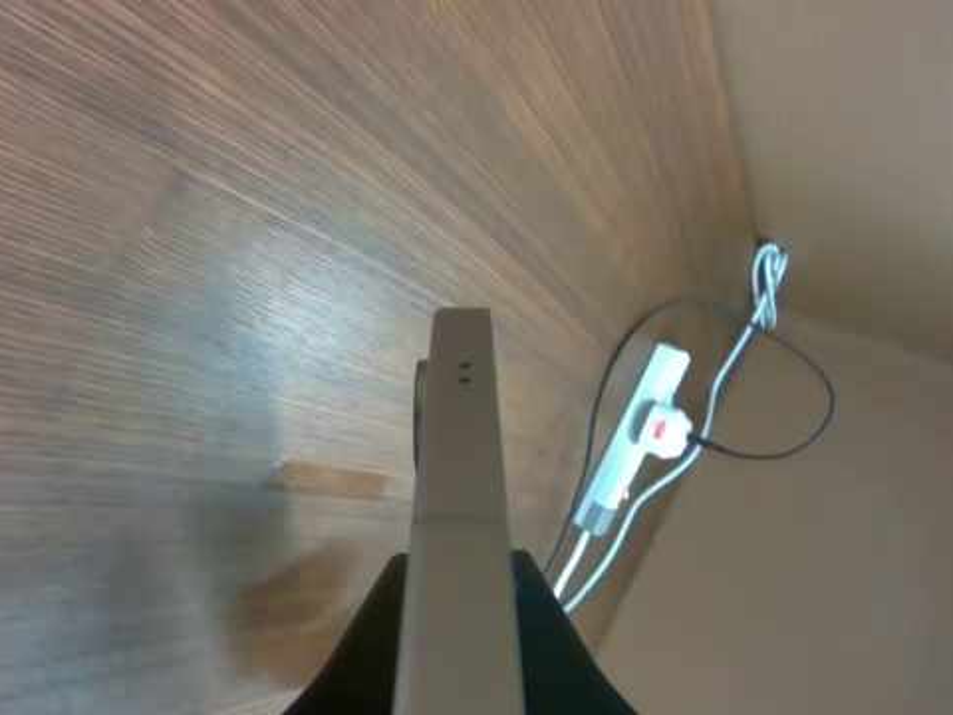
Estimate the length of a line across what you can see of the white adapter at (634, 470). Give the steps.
Actual size ~ 19.8 cm
Edges: (604, 533), (688, 360)
Apparent size = sqrt((688 - 604)**2 + (533 - 360)**2) = 192 px
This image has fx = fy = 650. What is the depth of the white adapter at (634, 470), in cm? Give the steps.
Depth = focal length * actual size / apparent size = 650 * 19.8 / 192 = 67.0 cm
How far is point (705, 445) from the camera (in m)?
0.973
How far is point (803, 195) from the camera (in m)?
0.650
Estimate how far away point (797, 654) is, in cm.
87.2
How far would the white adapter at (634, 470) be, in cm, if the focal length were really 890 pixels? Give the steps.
Depth = focal length * actual size / apparent size = 890 * 19.8 / 192 = 91.8 cm
